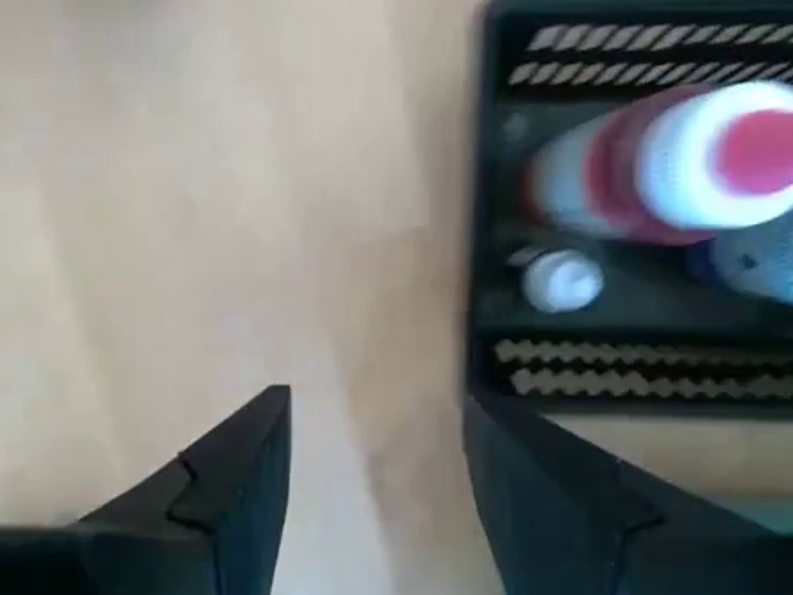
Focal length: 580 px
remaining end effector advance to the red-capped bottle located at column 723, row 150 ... 0.7 inches
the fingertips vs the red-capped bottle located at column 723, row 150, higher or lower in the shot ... lower
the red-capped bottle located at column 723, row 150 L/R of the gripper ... right
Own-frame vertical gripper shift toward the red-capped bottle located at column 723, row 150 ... up
